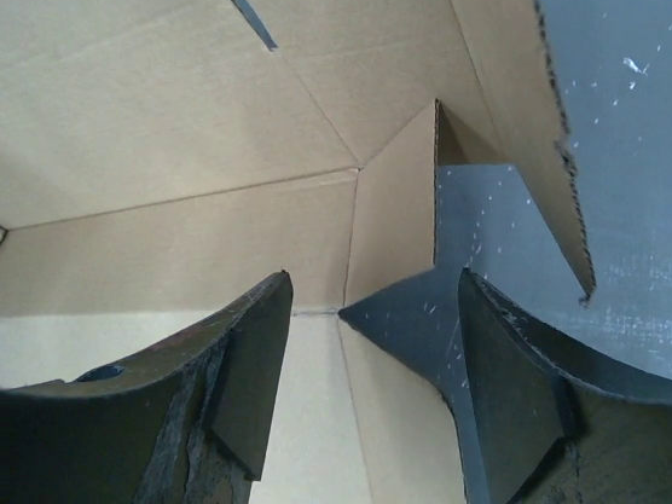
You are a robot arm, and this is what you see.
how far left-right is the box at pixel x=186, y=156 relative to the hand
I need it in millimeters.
Roughly 84 mm to the left for the box at pixel x=186, y=156.

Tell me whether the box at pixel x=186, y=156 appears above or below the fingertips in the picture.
In the picture, the box at pixel x=186, y=156 is above the fingertips.

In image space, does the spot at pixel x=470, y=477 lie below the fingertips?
Yes.

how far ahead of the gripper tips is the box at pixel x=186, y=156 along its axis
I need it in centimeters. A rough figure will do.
7 cm along the approach axis.

